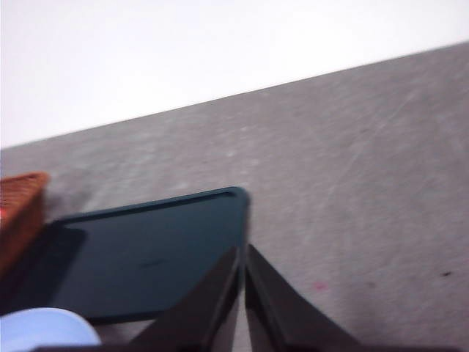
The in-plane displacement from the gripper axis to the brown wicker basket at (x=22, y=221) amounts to 0.256 m left and 0.120 m down.
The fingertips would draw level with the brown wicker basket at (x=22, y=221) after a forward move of 0.239 m.
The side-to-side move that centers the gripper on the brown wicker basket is 0.256 m left.
